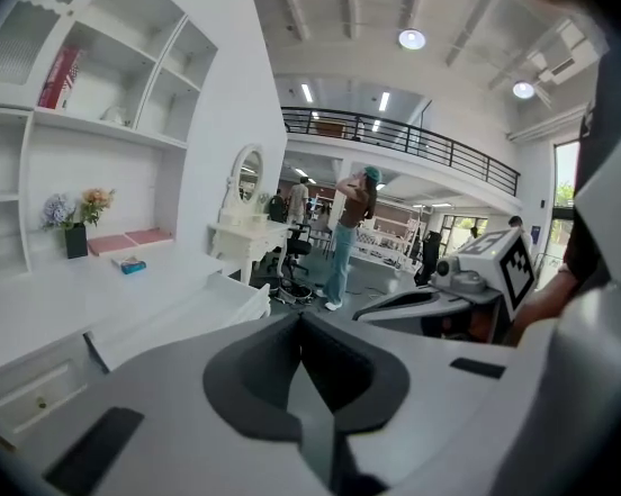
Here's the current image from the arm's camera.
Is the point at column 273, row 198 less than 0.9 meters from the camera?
nope
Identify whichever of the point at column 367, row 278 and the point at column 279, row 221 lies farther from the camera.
the point at column 367, row 278
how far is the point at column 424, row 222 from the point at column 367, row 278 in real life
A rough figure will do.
5.2 meters
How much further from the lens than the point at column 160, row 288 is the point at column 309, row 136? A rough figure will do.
3.3 meters
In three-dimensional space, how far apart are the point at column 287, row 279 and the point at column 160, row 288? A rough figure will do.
1.7 meters
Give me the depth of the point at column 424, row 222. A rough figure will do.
6.5 meters
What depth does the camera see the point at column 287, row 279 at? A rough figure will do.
2.1 meters
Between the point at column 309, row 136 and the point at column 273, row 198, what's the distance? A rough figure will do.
2.6 meters
